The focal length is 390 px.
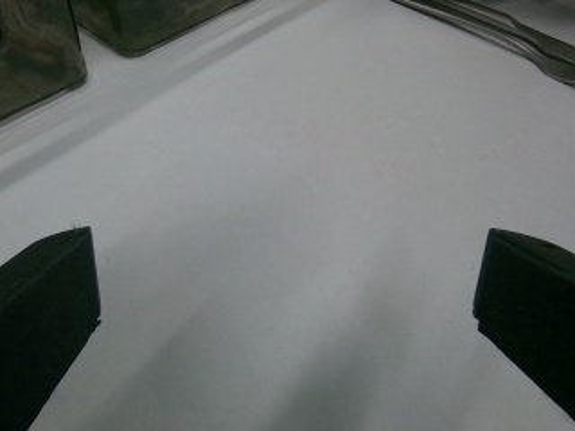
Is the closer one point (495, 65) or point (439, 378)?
point (439, 378)

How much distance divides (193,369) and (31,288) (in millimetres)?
64

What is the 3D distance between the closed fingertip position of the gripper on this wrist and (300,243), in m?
0.034

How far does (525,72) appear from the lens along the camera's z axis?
9.82 inches

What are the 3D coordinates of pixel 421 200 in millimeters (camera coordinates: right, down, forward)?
(56, -6, 170)

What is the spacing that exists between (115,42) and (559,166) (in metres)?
0.229

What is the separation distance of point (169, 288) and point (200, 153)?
0.210 feet

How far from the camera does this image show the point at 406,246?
0.154m

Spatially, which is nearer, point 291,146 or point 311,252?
point 311,252

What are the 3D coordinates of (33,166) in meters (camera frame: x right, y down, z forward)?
(-0.102, -0.020, 0.146)

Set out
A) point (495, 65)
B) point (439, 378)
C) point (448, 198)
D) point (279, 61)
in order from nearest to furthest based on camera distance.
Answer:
point (439, 378) < point (448, 198) < point (279, 61) < point (495, 65)

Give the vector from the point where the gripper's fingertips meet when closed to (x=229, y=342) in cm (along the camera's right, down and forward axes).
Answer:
(-1.8, 3.3, 0.6)

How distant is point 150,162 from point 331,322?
0.095 m

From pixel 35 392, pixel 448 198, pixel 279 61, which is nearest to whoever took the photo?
pixel 35 392

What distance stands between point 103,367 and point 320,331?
67 mm

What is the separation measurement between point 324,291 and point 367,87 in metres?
0.128

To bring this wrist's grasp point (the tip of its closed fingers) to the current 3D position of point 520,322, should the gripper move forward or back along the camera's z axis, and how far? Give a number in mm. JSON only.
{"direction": "back", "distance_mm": 34}

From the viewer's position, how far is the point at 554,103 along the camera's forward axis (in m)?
0.233

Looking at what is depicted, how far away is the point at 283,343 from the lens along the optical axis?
12.2cm

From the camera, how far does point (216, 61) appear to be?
8.14 inches

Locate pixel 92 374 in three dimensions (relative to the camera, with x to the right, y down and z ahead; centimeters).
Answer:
(-5.6, 4.6, 10.6)

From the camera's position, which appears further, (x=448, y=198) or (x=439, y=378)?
(x=448, y=198)

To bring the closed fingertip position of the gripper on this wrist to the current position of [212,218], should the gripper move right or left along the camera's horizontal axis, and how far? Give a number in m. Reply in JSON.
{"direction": "left", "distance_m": 0.028}

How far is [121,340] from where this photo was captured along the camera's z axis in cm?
11.3

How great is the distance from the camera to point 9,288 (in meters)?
0.058

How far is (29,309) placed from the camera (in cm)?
5.9

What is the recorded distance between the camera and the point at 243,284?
0.132 meters
